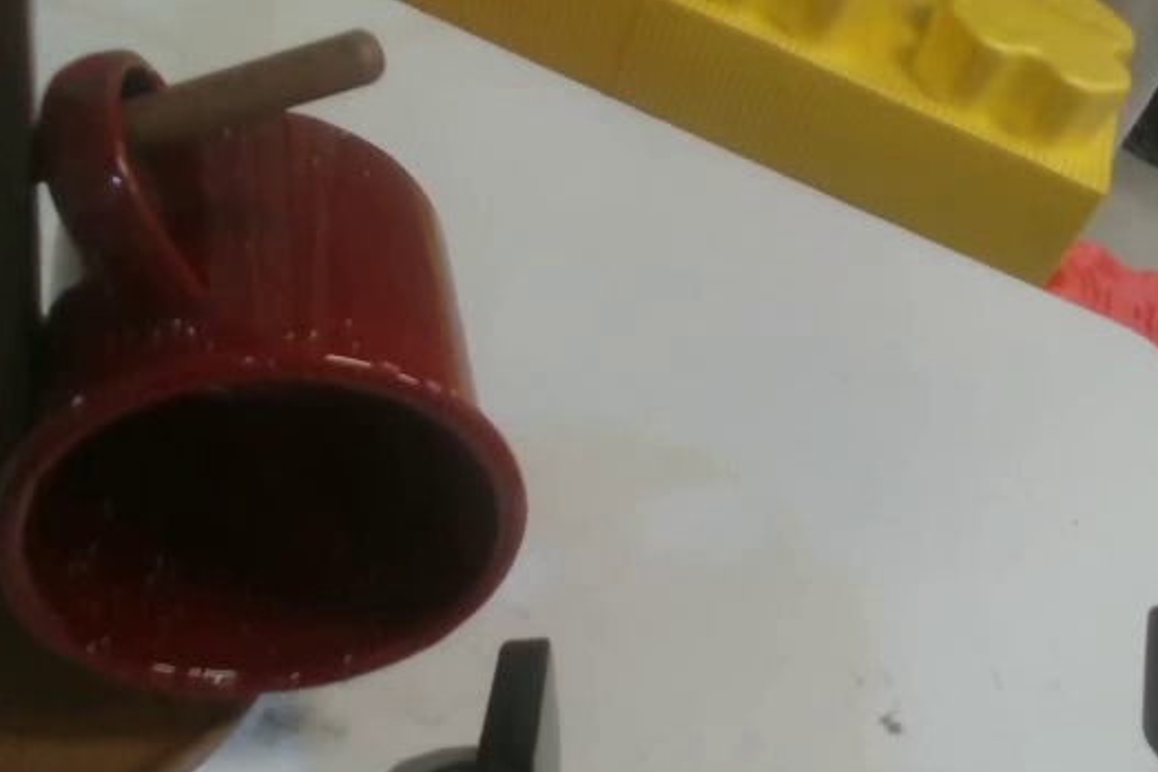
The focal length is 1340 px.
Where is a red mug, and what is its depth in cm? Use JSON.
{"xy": [262, 492], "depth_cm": 33.2}
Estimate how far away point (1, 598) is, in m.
0.32
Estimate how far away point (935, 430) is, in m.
0.47
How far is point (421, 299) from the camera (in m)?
0.27
